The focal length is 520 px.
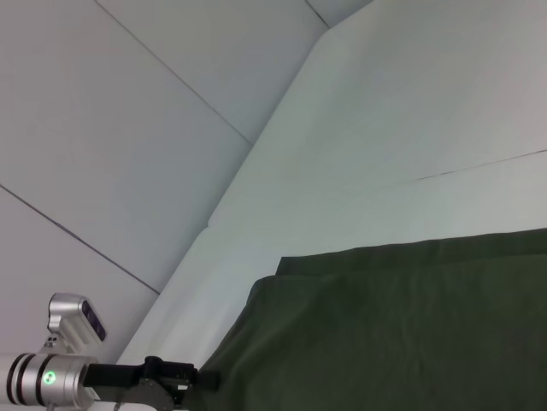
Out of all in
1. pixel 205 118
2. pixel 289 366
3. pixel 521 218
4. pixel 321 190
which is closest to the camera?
pixel 521 218

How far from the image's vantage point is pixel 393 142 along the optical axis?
67.6 cm

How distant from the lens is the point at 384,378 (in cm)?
43.5

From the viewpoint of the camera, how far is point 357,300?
1.724 ft

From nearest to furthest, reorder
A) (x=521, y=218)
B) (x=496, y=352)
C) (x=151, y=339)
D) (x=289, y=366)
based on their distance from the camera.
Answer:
(x=496, y=352), (x=521, y=218), (x=289, y=366), (x=151, y=339)

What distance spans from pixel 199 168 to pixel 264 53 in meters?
0.321

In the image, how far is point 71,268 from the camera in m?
0.948

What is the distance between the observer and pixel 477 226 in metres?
0.465

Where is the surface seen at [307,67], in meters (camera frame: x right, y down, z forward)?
(0.068, -0.327, 1.212)

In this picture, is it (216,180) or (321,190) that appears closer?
(321,190)

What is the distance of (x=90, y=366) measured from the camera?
0.566m

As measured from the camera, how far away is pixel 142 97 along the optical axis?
1037mm

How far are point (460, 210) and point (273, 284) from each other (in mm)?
264

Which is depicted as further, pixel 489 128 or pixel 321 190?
pixel 321 190

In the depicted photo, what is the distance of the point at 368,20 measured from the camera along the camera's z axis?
3.556 feet

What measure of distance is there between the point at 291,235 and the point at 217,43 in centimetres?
58.2

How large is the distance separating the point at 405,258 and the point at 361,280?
0.056 meters

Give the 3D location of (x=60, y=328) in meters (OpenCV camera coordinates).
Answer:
(-0.250, 0.138, 0.599)

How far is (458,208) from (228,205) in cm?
59.3

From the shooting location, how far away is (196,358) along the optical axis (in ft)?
2.369

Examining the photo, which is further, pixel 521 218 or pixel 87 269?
pixel 87 269

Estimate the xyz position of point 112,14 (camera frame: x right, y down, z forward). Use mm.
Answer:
(-319, -372, 1006)

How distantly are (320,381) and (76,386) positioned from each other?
255 millimetres
